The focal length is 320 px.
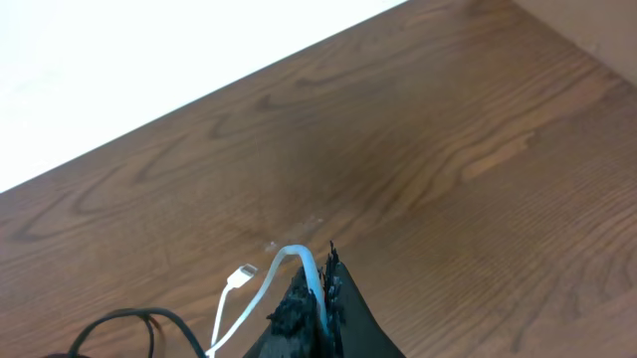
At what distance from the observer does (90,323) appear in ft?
1.343

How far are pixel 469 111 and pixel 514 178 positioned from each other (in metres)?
0.114

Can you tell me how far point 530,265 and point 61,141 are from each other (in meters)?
0.685

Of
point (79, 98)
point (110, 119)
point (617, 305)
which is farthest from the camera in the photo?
point (110, 119)

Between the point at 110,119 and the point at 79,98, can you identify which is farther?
the point at 110,119

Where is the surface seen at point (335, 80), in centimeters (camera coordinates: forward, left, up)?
(52.7, -3.4, 15.9)

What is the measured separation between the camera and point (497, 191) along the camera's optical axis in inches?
15.71

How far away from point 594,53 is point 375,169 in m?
0.365

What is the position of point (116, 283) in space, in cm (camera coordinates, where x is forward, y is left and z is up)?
(42.8, 26.5, -14.3)

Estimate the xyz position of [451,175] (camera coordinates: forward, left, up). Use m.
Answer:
(0.419, -0.177, 0.002)

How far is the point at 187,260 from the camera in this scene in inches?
16.81

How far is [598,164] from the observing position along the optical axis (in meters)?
0.393

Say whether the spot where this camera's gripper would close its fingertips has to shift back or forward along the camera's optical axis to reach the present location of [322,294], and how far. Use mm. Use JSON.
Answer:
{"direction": "back", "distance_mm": 20}

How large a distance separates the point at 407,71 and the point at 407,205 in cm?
22.9

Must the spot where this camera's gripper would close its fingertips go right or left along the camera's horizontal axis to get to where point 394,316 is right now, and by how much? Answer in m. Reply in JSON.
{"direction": "right", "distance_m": 0.088}

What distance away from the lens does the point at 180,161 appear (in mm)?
504

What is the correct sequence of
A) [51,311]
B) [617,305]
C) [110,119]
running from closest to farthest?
[617,305], [51,311], [110,119]

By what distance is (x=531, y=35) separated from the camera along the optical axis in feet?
1.643

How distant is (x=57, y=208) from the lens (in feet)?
1.652

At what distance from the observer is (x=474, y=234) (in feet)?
1.249

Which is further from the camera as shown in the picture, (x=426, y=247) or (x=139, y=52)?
(x=139, y=52)

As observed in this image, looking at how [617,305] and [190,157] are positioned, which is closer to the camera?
[617,305]

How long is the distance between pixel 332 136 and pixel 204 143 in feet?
0.675

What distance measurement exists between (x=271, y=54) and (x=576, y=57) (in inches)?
18.51

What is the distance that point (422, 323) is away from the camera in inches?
13.69

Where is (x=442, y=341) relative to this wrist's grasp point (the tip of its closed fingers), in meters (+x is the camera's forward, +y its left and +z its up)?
(0.242, -0.134, -0.138)

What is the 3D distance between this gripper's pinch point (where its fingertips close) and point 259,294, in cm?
32.2
